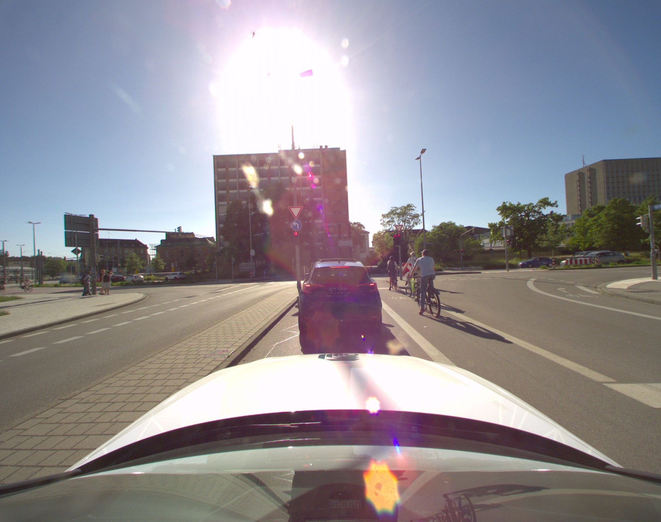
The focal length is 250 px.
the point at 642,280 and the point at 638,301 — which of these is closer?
the point at 638,301

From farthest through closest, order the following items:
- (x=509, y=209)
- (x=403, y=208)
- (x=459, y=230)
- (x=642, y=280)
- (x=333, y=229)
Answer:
1. (x=333, y=229)
2. (x=403, y=208)
3. (x=509, y=209)
4. (x=459, y=230)
5. (x=642, y=280)

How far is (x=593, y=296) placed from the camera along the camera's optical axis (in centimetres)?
909

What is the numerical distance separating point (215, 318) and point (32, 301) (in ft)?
60.3

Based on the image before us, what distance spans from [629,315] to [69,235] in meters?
29.9

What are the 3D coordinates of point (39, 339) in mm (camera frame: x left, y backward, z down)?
(7150, -5974, 1895)

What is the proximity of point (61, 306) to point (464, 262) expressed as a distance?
164ft

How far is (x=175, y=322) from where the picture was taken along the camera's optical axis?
6.85 meters

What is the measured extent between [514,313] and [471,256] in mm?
48218

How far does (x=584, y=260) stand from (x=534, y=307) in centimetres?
2337

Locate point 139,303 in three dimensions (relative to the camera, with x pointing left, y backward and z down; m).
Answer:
(9.76, -12.35, 2.16)

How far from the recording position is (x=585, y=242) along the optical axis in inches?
1783

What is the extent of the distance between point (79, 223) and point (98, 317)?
16.0 m

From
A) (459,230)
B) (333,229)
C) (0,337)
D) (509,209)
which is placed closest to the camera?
(0,337)

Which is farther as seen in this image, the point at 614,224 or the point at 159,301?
the point at 614,224

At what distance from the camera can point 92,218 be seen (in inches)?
758

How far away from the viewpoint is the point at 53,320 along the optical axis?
8091 millimetres

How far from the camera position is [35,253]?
2274 inches

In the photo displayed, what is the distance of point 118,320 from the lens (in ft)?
25.1

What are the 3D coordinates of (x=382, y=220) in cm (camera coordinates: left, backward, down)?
(-1336, -6917, -1088)

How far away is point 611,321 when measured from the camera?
5726 mm

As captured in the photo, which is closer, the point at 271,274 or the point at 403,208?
the point at 271,274

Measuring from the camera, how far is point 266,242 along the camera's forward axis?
4966cm
